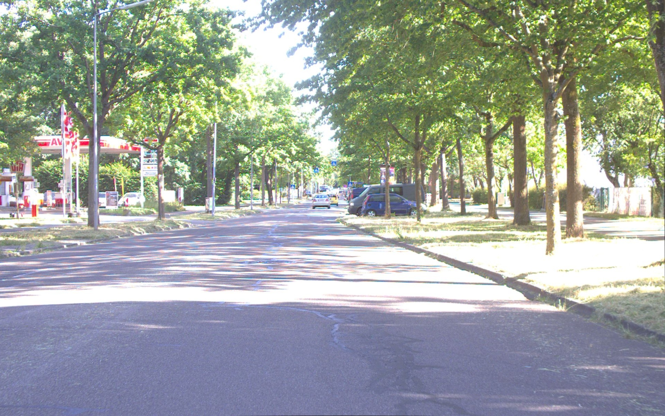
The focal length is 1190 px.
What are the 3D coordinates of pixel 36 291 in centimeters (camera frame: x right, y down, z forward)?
(-456, 134, 1841)

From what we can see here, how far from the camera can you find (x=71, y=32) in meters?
45.3

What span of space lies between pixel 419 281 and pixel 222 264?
521 cm

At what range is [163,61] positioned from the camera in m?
46.8

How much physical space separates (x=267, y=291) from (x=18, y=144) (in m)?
41.2

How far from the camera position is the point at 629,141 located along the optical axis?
62.6 m

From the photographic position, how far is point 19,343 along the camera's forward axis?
11.6 metres

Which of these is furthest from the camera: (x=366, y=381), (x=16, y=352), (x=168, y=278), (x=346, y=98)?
(x=346, y=98)

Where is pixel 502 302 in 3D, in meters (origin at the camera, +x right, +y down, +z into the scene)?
(2.48, 1.40, 17.05)

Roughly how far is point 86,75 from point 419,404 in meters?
40.6

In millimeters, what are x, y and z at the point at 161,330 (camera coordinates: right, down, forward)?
(-1806, 1350, 12722)

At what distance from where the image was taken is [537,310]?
1589 centimetres

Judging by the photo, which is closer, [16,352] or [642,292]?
[16,352]

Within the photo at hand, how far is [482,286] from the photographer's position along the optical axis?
19771 mm

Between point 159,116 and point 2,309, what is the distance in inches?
1886

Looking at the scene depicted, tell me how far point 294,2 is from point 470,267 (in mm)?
6656

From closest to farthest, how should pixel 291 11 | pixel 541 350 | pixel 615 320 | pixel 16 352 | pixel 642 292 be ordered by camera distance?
pixel 16 352, pixel 541 350, pixel 615 320, pixel 642 292, pixel 291 11

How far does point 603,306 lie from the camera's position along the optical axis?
15.5m

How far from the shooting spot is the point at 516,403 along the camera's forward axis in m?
8.78

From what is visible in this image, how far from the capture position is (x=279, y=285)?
18962 millimetres

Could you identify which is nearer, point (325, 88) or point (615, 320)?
point (615, 320)

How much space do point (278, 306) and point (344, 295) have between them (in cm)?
198

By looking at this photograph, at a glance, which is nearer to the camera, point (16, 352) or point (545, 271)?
point (16, 352)
